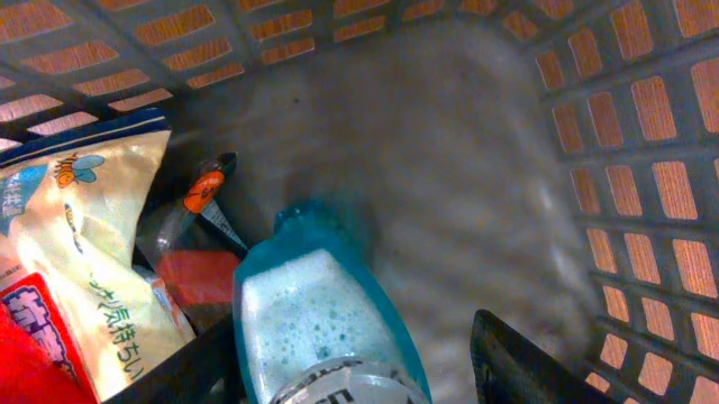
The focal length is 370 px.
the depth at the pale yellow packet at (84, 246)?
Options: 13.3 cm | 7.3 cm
13.3 cm

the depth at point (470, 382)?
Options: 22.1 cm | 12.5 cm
22.1 cm

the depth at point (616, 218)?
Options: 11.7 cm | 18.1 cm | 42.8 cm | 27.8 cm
18.1 cm

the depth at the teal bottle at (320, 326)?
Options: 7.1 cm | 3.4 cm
7.1 cm

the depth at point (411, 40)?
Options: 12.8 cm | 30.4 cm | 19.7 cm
19.7 cm

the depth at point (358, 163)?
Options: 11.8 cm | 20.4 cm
20.4 cm

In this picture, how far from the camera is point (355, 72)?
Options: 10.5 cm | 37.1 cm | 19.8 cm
19.8 cm

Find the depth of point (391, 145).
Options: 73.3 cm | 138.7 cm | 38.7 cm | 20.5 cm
20.5 cm

